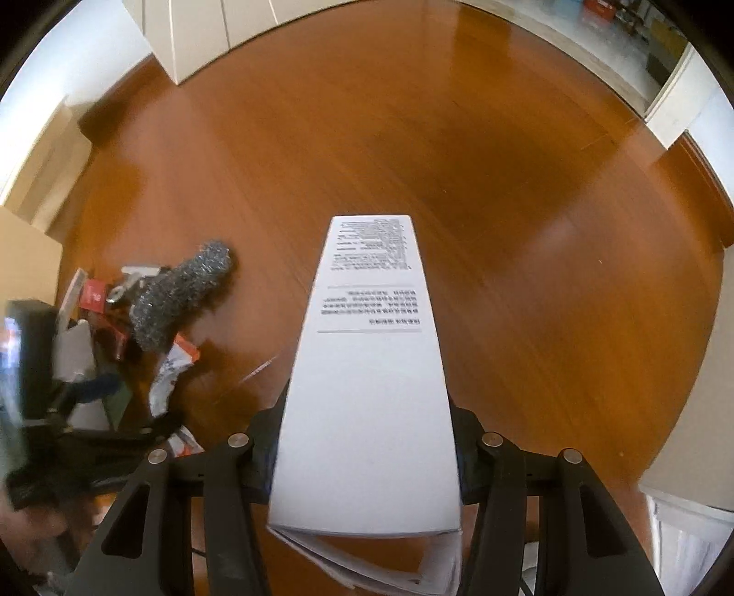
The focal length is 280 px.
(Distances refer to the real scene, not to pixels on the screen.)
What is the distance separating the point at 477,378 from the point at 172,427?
259 mm

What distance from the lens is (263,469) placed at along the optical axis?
6.8cm

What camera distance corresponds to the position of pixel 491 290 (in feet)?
0.66

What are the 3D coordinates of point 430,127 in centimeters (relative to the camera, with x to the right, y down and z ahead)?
(7.0, -18.9, 24.3)

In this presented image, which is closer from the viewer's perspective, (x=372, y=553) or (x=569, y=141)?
(x=372, y=553)

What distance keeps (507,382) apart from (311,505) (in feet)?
0.56

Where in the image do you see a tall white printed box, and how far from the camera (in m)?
[369,390], 0.090 m

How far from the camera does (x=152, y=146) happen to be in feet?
1.00

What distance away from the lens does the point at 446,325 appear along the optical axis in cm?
19.8

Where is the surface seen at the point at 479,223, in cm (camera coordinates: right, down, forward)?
(9.8, -7.2, 21.5)

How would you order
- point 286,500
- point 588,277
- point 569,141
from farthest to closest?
point 569,141
point 588,277
point 286,500

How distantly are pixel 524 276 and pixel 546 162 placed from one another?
0.15 meters

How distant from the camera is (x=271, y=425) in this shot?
0.271 ft

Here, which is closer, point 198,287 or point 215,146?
point 198,287

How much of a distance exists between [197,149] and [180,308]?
22.0cm

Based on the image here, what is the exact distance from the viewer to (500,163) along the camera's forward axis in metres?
0.23

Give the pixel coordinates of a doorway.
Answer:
[661, 63]

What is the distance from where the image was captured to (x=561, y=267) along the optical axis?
19.8 cm

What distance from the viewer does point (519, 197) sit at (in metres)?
0.22
